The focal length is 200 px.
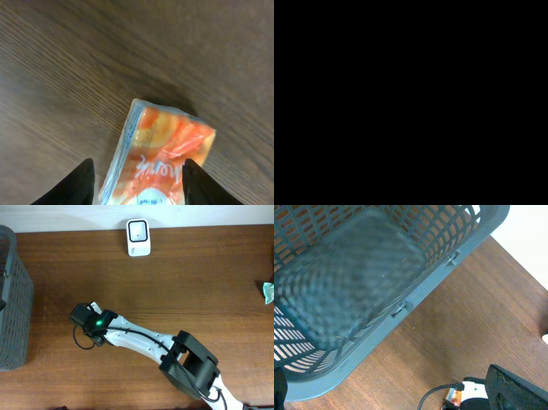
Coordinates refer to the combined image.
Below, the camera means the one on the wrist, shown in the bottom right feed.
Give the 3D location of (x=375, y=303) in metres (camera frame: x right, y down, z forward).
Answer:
(-0.089, -0.009, 0.497)

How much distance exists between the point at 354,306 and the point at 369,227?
0.733 feet

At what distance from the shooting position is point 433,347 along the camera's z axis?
538 mm

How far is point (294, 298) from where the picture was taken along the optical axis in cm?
45.0

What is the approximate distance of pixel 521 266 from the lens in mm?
668

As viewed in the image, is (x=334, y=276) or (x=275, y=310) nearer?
(x=275, y=310)

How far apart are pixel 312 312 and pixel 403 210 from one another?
0.332 metres

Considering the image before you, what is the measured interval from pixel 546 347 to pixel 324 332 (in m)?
0.616

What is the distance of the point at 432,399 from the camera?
50.9 centimetres

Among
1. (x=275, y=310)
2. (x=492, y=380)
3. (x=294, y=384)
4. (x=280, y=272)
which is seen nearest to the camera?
(x=492, y=380)

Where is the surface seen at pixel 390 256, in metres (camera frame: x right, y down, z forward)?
(-0.054, -0.136, 0.535)

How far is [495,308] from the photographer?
61.2cm

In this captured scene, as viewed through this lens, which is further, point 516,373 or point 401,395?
point 516,373

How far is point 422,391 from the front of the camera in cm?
50.6

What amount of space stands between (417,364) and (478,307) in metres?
0.238

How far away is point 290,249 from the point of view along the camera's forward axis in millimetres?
424

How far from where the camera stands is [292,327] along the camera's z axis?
411 millimetres
